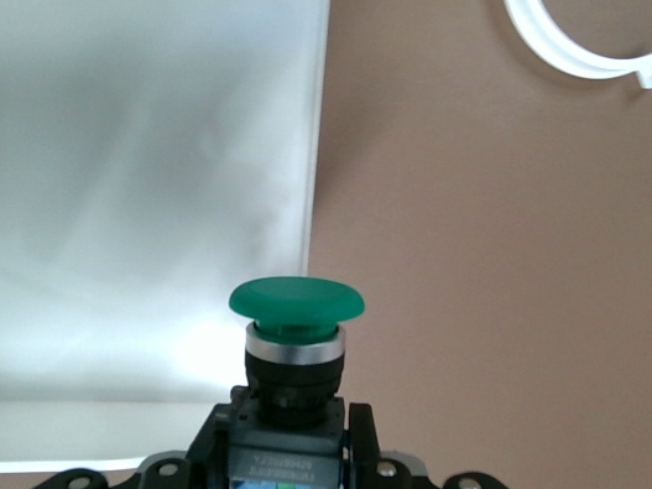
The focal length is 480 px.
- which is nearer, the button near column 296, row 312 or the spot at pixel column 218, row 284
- the button near column 296, row 312
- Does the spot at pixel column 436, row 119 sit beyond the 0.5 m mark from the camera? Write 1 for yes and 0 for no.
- 0
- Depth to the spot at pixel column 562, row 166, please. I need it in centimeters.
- 36.9 cm
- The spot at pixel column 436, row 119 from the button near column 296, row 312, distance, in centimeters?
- 26.2 cm
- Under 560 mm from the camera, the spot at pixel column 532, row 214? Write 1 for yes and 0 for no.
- 1
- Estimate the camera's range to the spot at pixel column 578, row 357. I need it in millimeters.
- 385 mm
